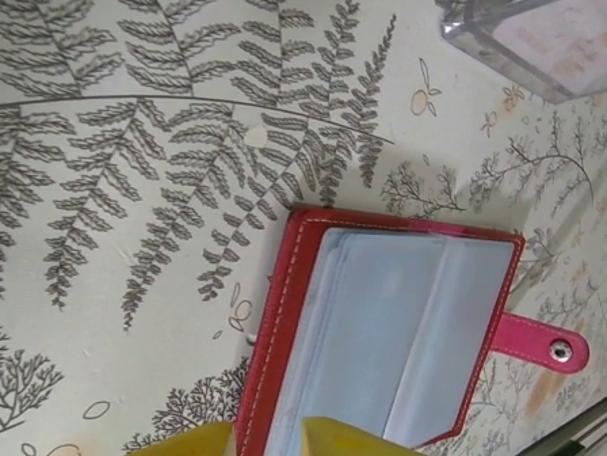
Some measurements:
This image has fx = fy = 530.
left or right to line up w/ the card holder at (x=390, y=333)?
right
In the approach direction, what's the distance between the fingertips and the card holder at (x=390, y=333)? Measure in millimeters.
81 millimeters
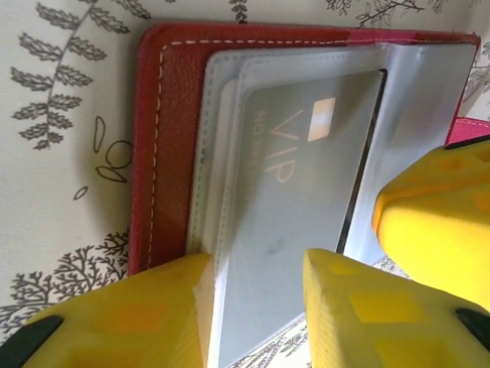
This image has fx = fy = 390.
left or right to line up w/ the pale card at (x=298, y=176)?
right
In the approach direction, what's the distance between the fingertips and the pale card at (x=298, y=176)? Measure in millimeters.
22 millimeters
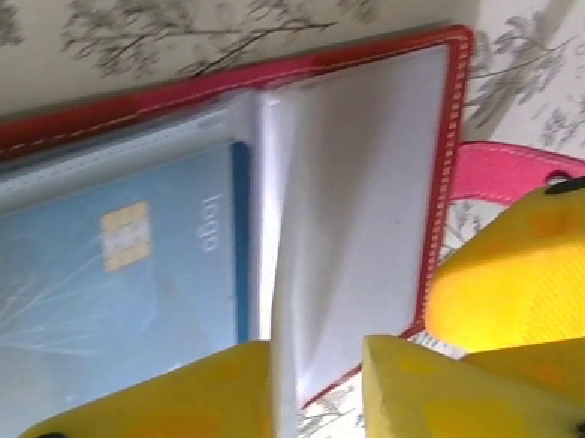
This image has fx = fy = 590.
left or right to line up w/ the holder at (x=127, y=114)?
left
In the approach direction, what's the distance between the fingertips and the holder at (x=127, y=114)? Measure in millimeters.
20 millimeters
